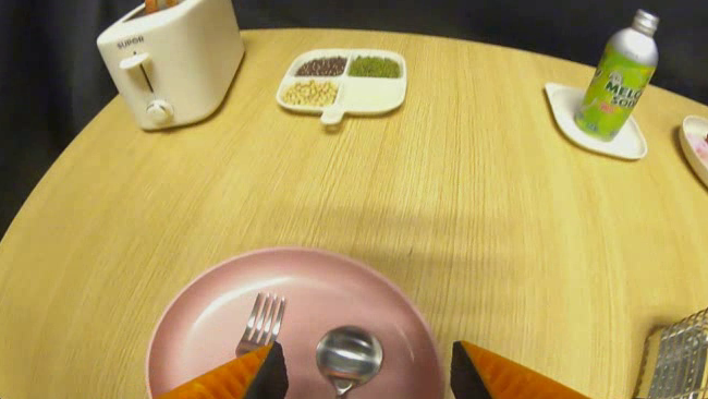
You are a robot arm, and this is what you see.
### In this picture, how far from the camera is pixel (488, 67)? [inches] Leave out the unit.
19.5

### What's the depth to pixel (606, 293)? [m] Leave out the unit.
0.247

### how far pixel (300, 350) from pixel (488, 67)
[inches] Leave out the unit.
20.2

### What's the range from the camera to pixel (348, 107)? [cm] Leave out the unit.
40.8

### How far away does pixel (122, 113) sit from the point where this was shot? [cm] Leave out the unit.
47.3

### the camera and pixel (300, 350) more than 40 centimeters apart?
nope

